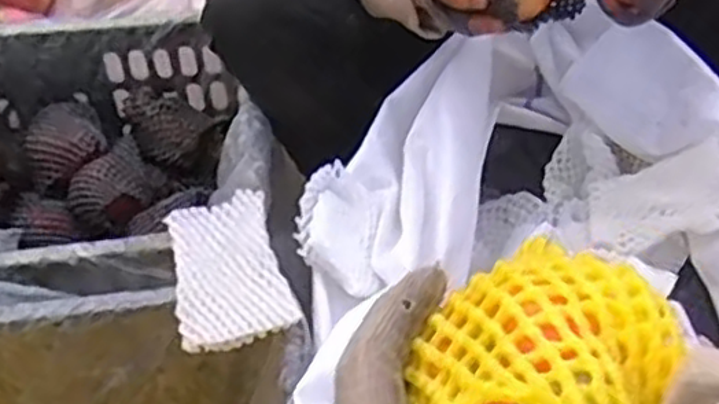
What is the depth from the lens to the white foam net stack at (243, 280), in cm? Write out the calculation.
Opposite edges: (193, 207), (240, 348)
Actual size across the view ≈ 10.8 cm
Size in the image = √((240 − 193)² + (348 − 207)²) = 149 px
Focal length ≈ 830 px
Depth = focal length × actual size ÷ size in the image = 830 × 10.8 ÷ 149 = 60.2 cm
